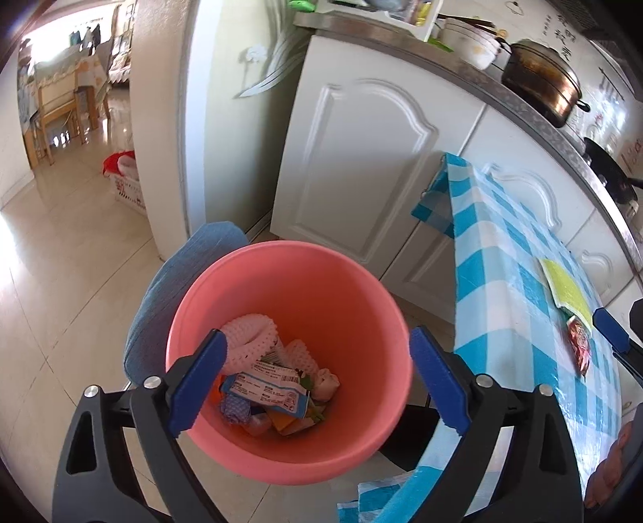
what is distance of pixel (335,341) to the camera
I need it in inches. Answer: ~12.9 in
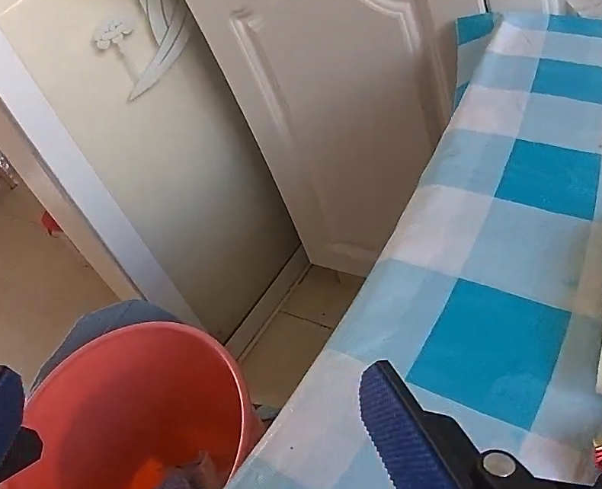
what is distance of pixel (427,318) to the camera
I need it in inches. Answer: ~7.9 in
